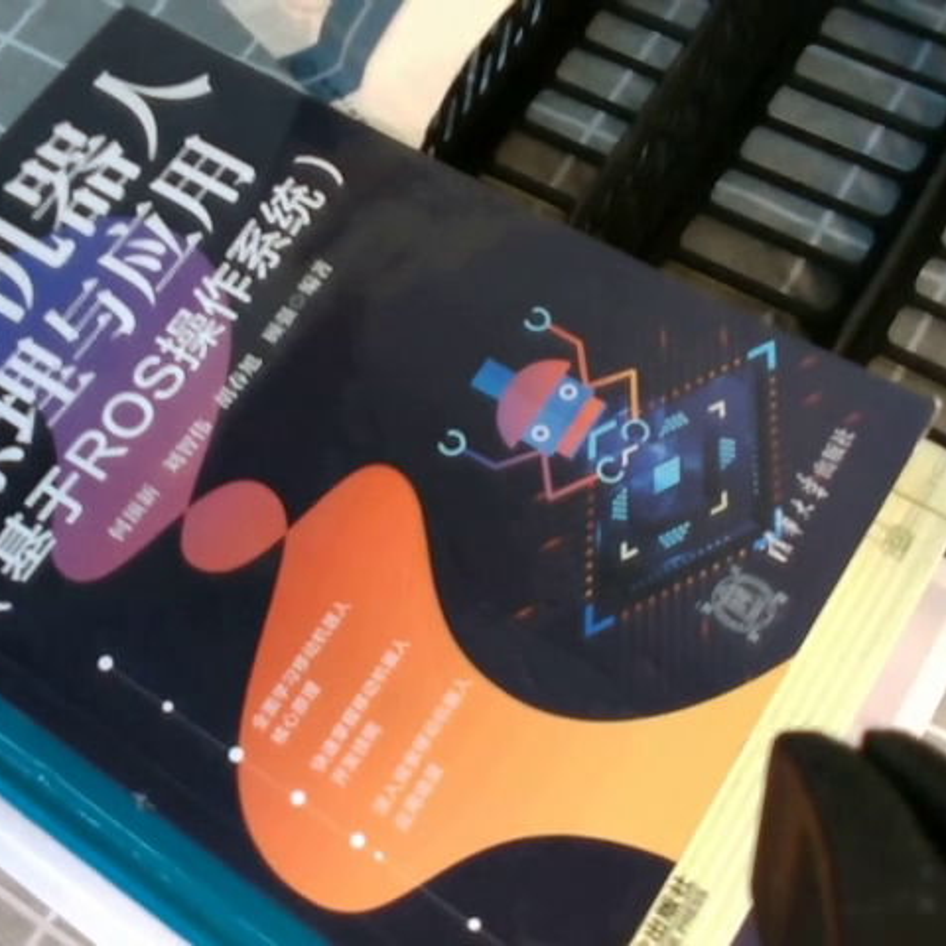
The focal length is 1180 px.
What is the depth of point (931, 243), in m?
0.458
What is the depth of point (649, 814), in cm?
24.7
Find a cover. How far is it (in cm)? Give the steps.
Pixel: (405, 533)
Endpoints: (128, 792), (477, 185)
Apparent size = sqrt((477 - 128)^2 + (792 - 185)^2) = 700 px
Real size: about 17.8 cm
Depth = focal length * real size / apparent size = 1180 * 17.8 / 700 = 30.0 cm
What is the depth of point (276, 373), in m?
0.298
